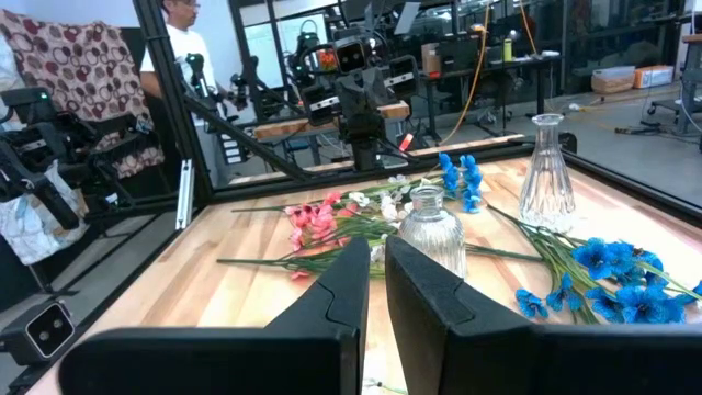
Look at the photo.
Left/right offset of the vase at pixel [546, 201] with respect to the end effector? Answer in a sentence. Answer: Laterally, the vase at pixel [546, 201] lies away from the gripper tips by 21.2 centimeters right.
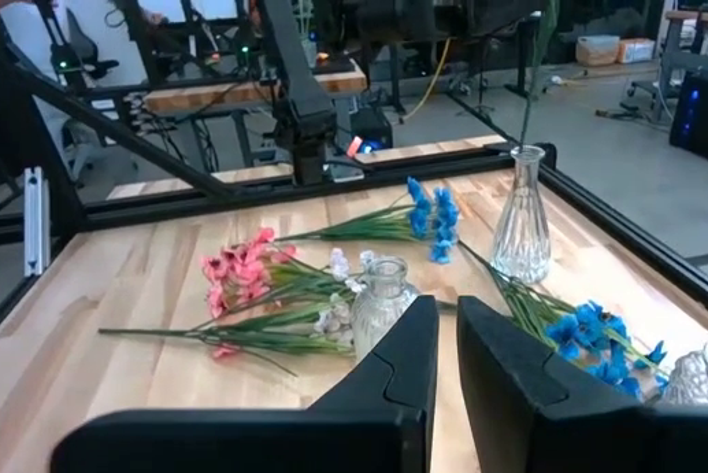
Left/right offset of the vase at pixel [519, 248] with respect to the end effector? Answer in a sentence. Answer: Laterally, the vase at pixel [519, 248] lies away from the gripper tips by 9.8 centimeters right.
